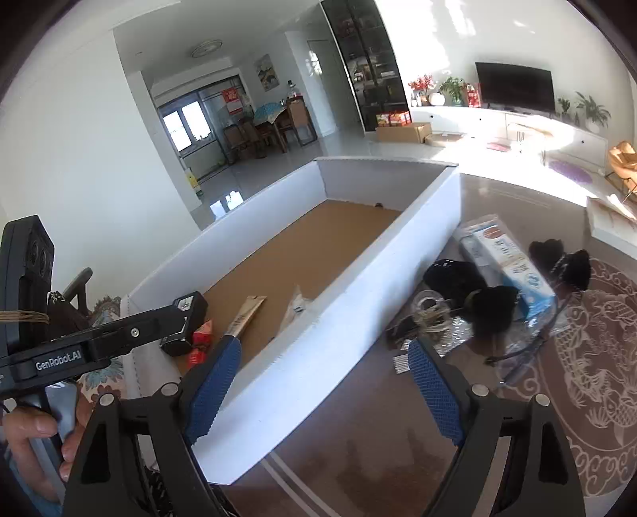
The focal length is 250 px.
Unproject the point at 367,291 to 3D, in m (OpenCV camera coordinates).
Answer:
(0.037, 0.015, 0.200)

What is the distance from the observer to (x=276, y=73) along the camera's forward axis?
136.81 inches

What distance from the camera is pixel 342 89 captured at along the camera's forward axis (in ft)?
12.068

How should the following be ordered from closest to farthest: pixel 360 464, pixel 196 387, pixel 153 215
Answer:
1. pixel 196 387
2. pixel 360 464
3. pixel 153 215

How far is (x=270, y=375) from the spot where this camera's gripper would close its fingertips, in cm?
5.2

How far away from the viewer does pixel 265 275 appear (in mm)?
389

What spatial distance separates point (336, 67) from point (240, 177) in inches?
111.89

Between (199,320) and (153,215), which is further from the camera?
(153,215)

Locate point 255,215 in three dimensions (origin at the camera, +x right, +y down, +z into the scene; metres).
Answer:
(-0.123, -0.106, 0.429)

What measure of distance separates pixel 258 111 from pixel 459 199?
15.139 ft

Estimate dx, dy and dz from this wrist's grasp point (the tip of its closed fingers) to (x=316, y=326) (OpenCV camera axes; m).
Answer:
(-0.006, 0.000, 0.037)

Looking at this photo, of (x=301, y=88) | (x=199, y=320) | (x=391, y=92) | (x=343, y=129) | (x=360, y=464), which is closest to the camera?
(x=360, y=464)

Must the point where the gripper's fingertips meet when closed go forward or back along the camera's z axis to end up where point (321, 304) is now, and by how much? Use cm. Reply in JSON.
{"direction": "forward", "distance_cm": 4.2}

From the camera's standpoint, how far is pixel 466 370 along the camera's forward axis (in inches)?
7.53

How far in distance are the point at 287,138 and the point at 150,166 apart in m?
3.189

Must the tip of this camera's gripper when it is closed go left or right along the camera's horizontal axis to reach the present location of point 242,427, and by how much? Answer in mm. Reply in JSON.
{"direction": "left", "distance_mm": 60}

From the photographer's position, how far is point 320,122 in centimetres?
388.7

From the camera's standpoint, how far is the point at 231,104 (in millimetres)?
4160

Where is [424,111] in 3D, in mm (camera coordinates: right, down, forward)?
(1214, -1936, 2274)

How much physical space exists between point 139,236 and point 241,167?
120.86 inches

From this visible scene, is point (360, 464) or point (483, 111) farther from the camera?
point (483, 111)

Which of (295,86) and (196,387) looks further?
(295,86)

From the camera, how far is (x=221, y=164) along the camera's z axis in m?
4.642

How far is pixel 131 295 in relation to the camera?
11.84 inches

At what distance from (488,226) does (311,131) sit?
174.65 inches

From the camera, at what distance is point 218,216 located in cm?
247.2

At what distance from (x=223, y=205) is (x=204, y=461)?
116.51 inches
